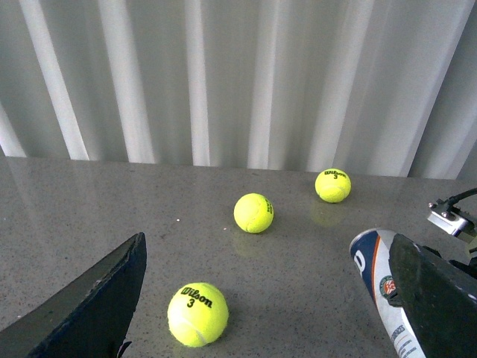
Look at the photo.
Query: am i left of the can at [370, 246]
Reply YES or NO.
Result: YES
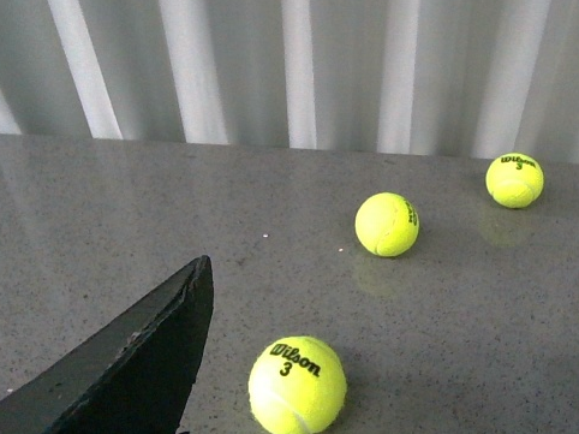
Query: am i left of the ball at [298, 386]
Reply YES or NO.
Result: NO
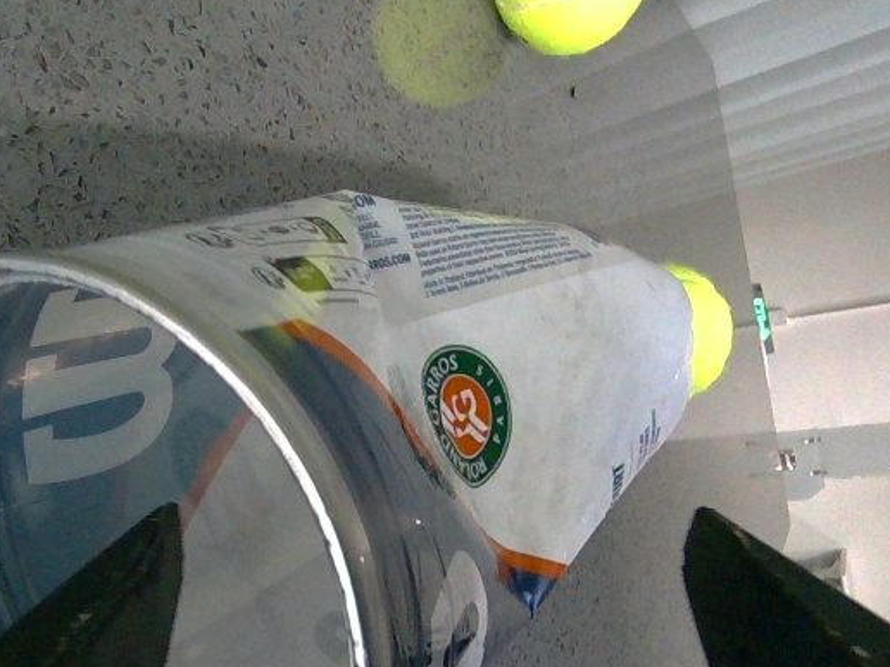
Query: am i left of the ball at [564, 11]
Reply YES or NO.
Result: YES
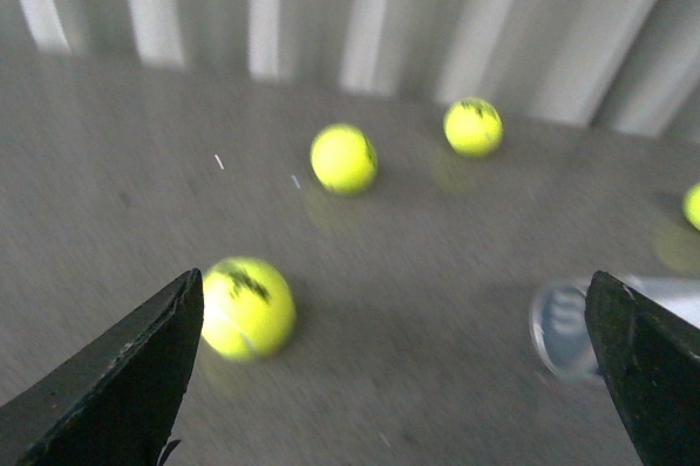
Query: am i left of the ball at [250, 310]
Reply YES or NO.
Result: NO
